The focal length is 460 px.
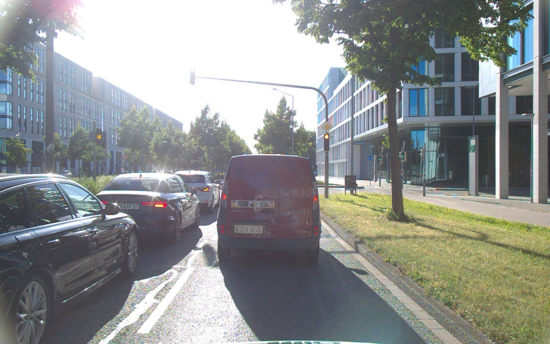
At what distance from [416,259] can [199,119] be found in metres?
63.7

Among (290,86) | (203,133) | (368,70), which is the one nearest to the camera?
(368,70)

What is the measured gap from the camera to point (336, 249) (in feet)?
30.6

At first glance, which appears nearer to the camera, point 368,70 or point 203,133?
point 368,70

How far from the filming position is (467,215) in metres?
17.0

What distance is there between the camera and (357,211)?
1581 centimetres

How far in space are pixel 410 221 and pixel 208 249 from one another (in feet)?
21.4

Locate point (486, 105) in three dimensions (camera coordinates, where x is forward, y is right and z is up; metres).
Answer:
(47.90, 21.47, 6.26)

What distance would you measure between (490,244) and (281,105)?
197 ft

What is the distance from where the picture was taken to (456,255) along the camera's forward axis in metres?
7.89

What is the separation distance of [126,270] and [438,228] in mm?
7850

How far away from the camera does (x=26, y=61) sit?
15435 mm

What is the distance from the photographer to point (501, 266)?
7144 millimetres

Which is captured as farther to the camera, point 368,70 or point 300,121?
point 300,121

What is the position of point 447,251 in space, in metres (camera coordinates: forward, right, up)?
(8.20, 2.98, -1.39)

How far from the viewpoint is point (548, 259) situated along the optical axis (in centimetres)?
773

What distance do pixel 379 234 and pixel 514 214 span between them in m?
10.8

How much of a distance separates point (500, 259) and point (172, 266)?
17.6 ft

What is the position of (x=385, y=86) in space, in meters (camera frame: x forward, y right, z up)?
(14.27, 3.26, 2.44)

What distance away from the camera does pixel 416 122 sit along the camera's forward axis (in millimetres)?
49494

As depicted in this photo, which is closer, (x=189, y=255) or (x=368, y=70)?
(x=189, y=255)

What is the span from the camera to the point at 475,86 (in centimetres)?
4037

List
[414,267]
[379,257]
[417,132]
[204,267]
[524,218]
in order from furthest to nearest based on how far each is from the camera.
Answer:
[417,132], [524,218], [379,257], [204,267], [414,267]
